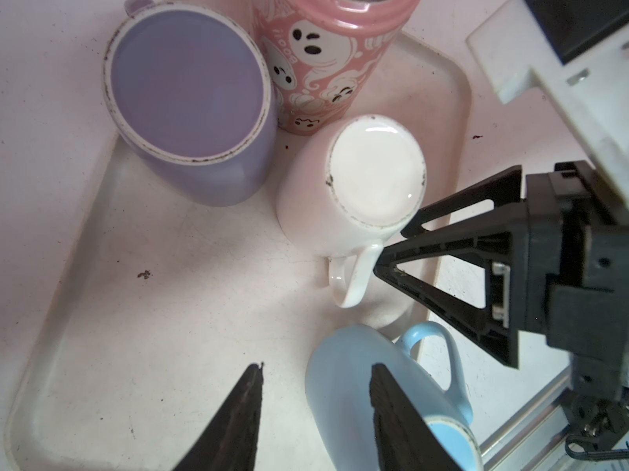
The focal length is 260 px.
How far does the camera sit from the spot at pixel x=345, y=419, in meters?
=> 0.147 m.
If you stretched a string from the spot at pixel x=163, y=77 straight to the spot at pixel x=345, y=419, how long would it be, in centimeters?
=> 18.7 cm.
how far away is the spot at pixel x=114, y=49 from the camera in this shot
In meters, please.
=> 0.116 m.
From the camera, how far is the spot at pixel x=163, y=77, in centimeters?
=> 12.1 cm.
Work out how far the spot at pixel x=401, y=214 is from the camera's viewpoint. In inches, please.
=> 5.0 in.
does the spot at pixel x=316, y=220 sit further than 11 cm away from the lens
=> Yes.
